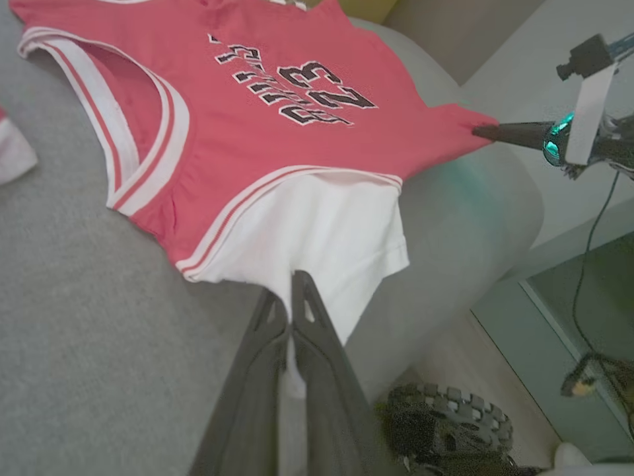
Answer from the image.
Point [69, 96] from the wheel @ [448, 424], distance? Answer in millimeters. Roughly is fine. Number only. 552
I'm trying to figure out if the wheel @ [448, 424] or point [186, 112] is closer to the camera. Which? point [186, 112]
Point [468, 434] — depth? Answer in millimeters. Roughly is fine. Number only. 440
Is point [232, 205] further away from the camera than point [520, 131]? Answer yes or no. No
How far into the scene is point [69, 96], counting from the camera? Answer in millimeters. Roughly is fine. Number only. 207
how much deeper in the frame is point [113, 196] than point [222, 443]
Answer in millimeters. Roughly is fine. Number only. 134
